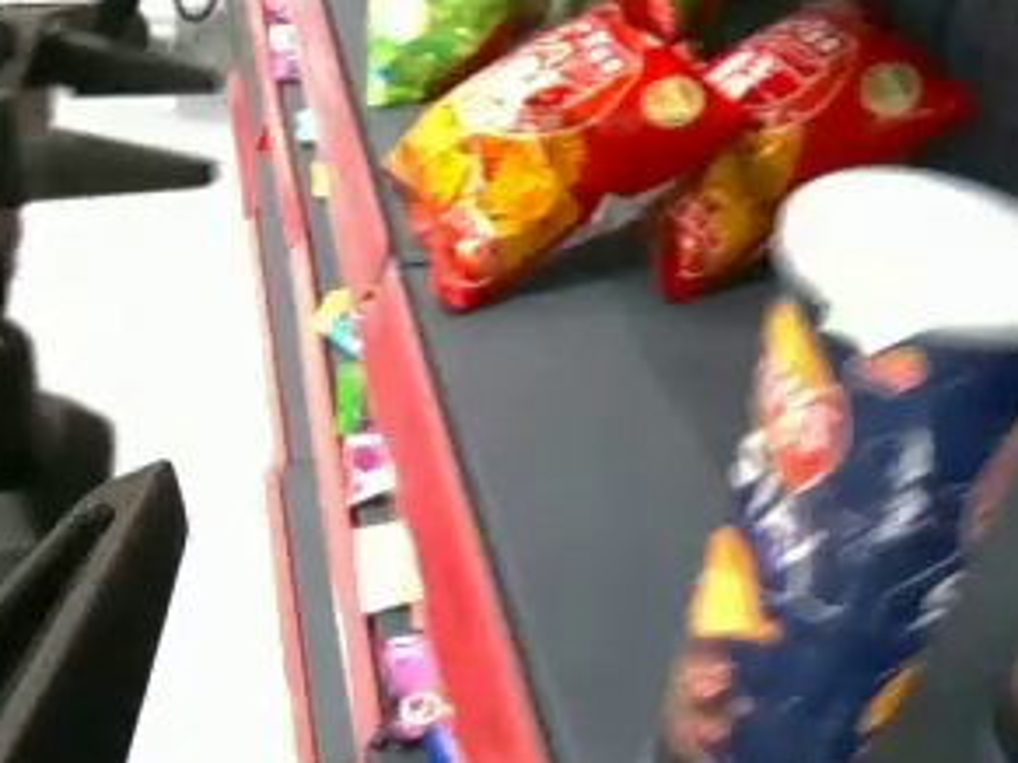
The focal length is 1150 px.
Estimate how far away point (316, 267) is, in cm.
144.3
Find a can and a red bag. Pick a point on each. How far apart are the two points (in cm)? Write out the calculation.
Can: at (942, 281), depth ≈ 24.0 cm
Red bag: at (851, 99), depth ≈ 63.4 cm
Difference in the image plane ≈ 21.2 cm
Depth difference = 63.4 - 24.0 = 39.4 cm
Total distance = √(difference in the image plane² + depth difference²) = √(21.2² + 39.4²) = 44.7 cm
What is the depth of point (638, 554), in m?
0.487
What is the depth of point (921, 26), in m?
0.669
